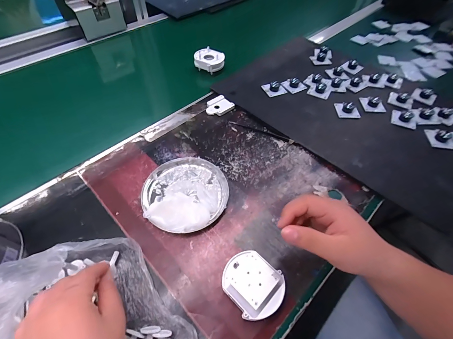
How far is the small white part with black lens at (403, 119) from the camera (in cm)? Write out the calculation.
Edge pixels: (390, 121), (415, 121)
Actual size ≈ 4.9 cm
Size in pixels = 415 - 390 = 25 px
Focal length ≈ 230 px
Depth = focal length · actual size / size in pixels = 230 · 4.9 / 25 = 45.1 cm
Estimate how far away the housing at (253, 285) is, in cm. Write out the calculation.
Edge pixels: (234, 255), (274, 312)
Actual size ≈ 8.1 cm
Size in pixels = √((274 - 234)² + (312 - 255)²) = 70 px
Depth = focal length · actual size / size in pixels = 230 · 8.1 / 70 = 26.6 cm
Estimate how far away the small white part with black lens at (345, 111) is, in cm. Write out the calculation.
Edge pixels: (334, 103), (360, 117)
Actual size ≈ 6.0 cm
Size in pixels = √((360 - 334)² + (117 - 103)²) = 30 px
Depth = focal length · actual size / size in pixels = 230 · 6.0 / 30 = 46.0 cm
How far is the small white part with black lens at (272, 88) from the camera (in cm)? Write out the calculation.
Edge pixels: (260, 86), (287, 92)
Actual size ≈ 6.0 cm
Size in pixels = √((287 - 260)² + (92 - 86)²) = 28 px
Depth = focal length · actual size / size in pixels = 230 · 6.0 / 28 = 49.3 cm
